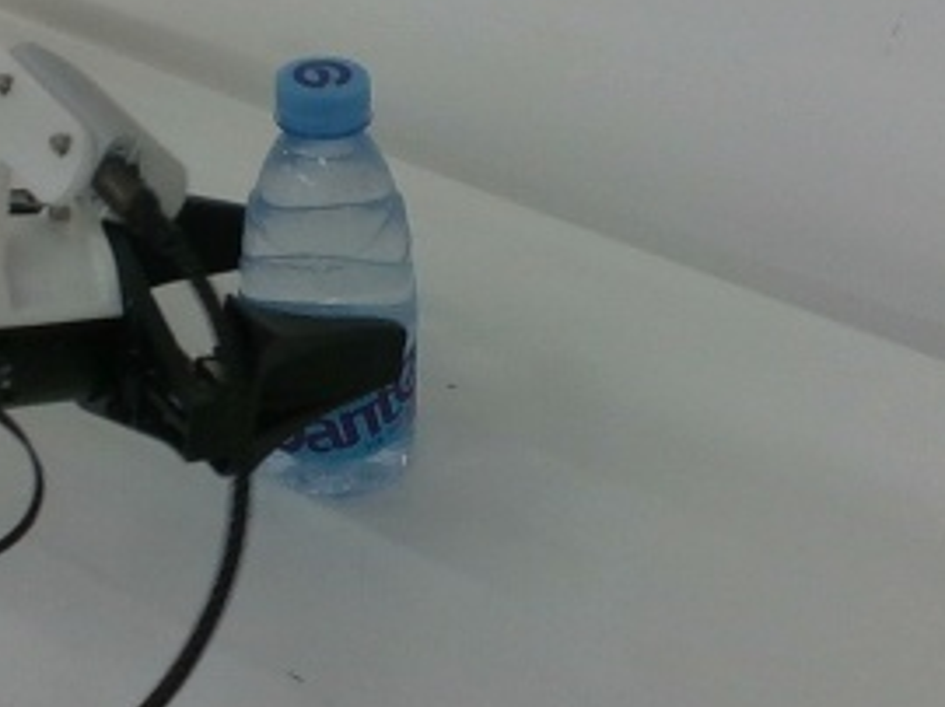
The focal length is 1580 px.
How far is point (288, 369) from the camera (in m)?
0.476
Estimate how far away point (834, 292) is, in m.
0.742
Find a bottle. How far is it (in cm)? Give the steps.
Position in the image: (327, 215)
Endpoints: (243, 276), (411, 276)
Apparent size = 411 - 243 = 168 px
Actual size ≈ 5.9 cm
Depth = focal length * actual size / apparent size = 1580 * 5.9 / 168 = 55.5 cm
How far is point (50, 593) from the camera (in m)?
0.559
